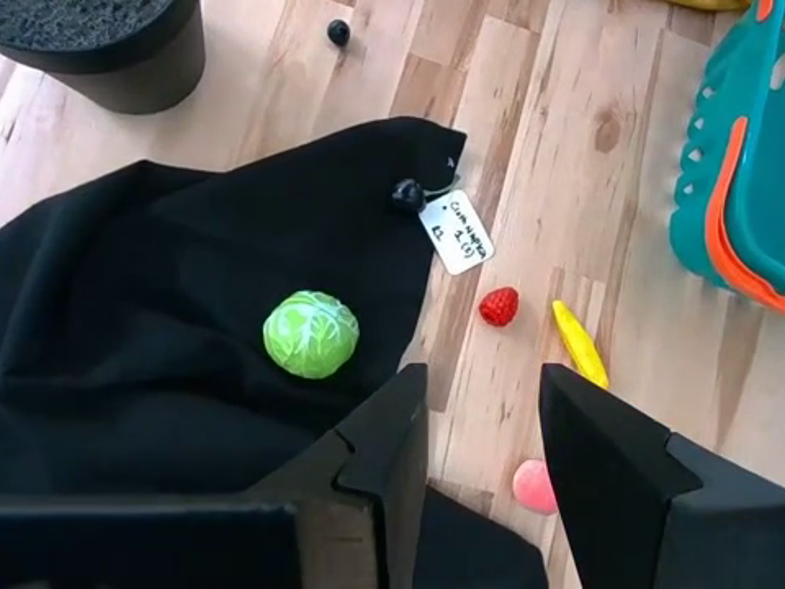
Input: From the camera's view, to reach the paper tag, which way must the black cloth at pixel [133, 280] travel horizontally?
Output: right
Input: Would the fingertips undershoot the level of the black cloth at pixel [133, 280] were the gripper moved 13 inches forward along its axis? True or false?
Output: False
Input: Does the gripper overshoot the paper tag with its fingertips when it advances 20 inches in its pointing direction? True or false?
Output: True
